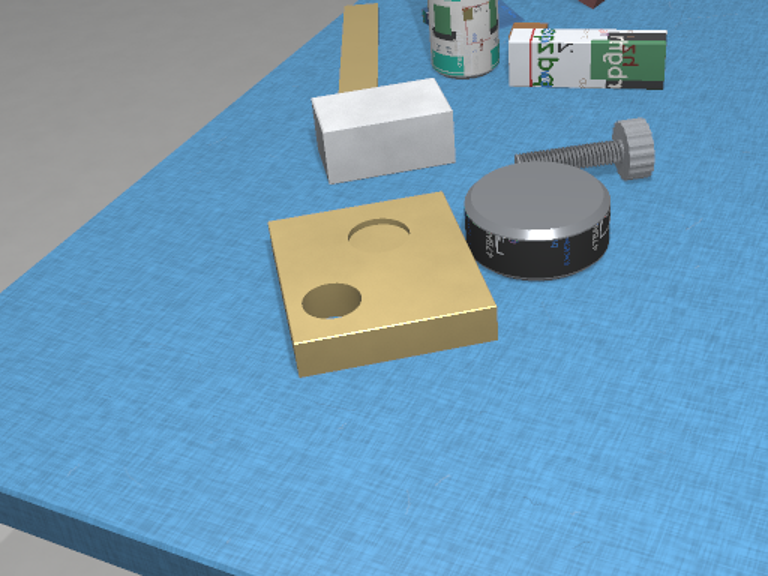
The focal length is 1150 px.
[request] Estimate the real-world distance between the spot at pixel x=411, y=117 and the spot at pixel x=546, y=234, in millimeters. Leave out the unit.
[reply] 157
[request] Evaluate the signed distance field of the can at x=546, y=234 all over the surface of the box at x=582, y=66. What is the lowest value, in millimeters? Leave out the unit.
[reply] 167
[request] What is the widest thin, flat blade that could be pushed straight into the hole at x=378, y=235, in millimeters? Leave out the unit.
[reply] 37
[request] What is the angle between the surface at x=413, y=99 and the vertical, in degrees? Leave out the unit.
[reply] 90
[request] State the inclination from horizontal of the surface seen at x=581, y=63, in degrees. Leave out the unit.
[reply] 90
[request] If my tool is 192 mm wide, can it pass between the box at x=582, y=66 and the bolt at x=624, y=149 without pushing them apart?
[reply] no
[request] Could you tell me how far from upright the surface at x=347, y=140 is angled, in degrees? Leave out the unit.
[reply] 0
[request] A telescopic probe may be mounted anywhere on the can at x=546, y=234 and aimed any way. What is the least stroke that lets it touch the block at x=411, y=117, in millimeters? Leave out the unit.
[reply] 71
